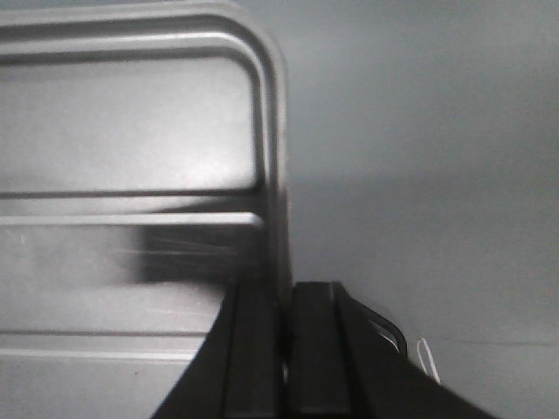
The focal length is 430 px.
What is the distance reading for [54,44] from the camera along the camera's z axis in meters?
0.123

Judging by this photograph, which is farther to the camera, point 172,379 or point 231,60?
point 172,379

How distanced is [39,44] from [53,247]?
0.061m

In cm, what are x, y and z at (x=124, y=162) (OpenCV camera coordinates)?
(-4.7, -1.0, 13.4)

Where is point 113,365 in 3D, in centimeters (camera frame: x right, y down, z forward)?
(-5.5, 5.7, 14.6)

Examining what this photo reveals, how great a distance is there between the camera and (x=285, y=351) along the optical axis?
97 millimetres

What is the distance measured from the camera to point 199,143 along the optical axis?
13.0 centimetres

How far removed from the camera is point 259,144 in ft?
0.420

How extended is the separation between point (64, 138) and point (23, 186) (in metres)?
0.021

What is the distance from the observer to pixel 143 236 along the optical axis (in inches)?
5.17

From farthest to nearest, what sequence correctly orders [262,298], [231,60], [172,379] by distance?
[172,379]
[231,60]
[262,298]

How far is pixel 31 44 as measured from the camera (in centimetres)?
12.4

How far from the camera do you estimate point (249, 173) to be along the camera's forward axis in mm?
130

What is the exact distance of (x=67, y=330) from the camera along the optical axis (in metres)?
0.144

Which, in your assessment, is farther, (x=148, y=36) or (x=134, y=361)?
(x=134, y=361)

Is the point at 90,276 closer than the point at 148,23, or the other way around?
the point at 148,23

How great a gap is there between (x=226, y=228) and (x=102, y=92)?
0.183 ft

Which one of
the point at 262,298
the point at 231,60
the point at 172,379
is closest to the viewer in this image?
the point at 262,298

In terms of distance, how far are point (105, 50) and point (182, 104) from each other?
26mm

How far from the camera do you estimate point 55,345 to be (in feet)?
0.478

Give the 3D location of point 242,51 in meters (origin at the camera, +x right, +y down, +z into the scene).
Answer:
(-0.010, -0.039, 0.120)

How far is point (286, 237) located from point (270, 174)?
20 millimetres

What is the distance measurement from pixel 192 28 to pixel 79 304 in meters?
0.093
